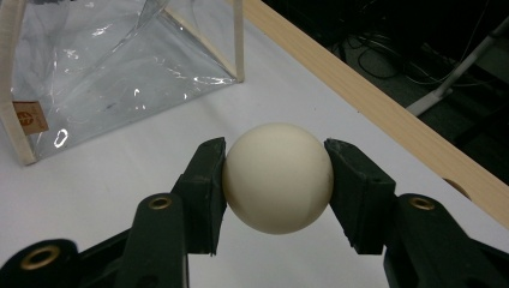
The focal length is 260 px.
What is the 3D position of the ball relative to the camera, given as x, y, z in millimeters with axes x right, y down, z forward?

6, 9, 69

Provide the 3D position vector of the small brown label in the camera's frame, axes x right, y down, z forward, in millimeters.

-196, -22, 228

